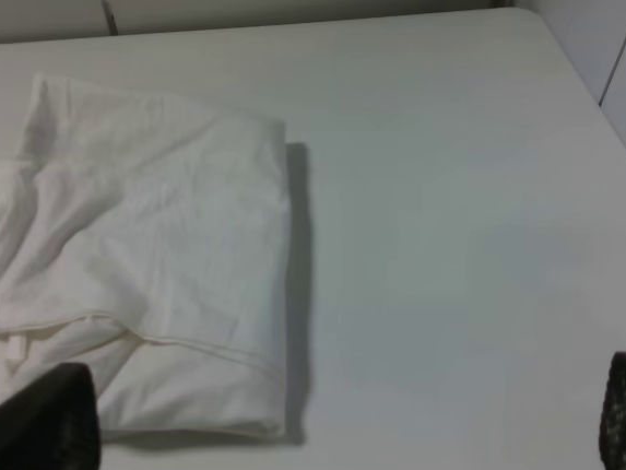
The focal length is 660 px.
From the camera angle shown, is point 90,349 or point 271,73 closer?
point 90,349

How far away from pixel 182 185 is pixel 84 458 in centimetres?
36.1

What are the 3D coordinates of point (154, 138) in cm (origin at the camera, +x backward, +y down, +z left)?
(-48.6, -7.1, 11.6)

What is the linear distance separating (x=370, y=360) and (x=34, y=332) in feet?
0.647

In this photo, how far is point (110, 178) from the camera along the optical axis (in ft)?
1.540

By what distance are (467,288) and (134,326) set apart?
0.213 meters

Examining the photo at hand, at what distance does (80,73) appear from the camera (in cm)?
62.4

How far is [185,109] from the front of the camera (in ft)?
1.624

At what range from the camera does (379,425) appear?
37.2cm

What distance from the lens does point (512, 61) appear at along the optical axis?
24.34 inches

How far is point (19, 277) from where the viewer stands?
41.6 centimetres

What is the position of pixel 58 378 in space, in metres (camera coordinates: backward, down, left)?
(-0.109, 0.023, 0.041)

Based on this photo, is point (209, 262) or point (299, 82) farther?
point (299, 82)

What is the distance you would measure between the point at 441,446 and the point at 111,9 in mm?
533

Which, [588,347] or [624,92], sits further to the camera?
[624,92]

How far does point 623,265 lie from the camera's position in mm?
448

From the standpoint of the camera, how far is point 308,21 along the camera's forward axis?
27.75 inches

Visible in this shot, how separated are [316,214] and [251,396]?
171mm

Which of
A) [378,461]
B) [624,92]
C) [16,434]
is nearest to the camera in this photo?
[16,434]

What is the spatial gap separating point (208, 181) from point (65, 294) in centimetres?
12.3

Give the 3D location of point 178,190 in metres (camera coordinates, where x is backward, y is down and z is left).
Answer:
(-0.461, -0.031, 0.094)

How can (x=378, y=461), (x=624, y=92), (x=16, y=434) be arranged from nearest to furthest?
1. (x=16, y=434)
2. (x=378, y=461)
3. (x=624, y=92)

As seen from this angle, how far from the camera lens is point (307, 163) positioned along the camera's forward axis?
0.530m
